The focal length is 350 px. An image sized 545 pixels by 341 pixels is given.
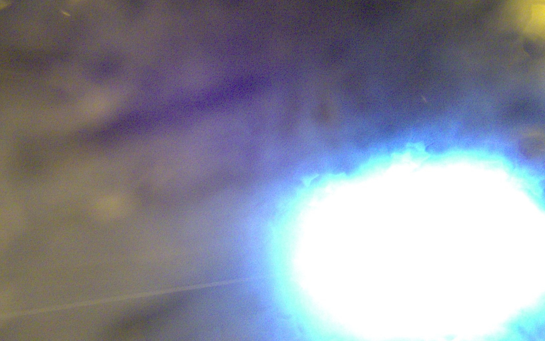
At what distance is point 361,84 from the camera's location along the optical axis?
7814mm

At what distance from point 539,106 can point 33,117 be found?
14037 millimetres

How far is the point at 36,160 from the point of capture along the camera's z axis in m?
5.40

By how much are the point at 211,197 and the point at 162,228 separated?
38.1 inches

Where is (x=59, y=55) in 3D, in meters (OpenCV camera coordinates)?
(-3.11, -1.62, 5.41)

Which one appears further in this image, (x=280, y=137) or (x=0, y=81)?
(x=280, y=137)

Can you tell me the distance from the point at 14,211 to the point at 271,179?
4.01 metres

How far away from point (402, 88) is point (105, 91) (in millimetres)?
6467

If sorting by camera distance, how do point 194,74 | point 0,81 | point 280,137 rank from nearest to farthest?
point 0,81 < point 194,74 < point 280,137

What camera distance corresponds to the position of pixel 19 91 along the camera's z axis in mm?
5254

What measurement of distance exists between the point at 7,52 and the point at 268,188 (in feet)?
14.5

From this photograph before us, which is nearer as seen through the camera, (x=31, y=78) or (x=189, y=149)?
(x=31, y=78)

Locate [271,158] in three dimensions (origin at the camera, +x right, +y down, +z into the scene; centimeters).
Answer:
(0, -24, 706)

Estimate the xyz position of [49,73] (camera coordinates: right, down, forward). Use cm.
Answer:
(-323, -135, 537)

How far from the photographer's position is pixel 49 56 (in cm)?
535

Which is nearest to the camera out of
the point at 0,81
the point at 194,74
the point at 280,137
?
the point at 0,81

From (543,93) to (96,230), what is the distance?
44.3 feet

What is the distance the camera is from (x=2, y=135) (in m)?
5.19

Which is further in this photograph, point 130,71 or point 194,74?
point 194,74

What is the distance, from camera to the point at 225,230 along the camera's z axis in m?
6.42

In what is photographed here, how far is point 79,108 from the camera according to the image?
5.61 m

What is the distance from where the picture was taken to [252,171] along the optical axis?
6.82 metres

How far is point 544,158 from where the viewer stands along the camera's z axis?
3924mm
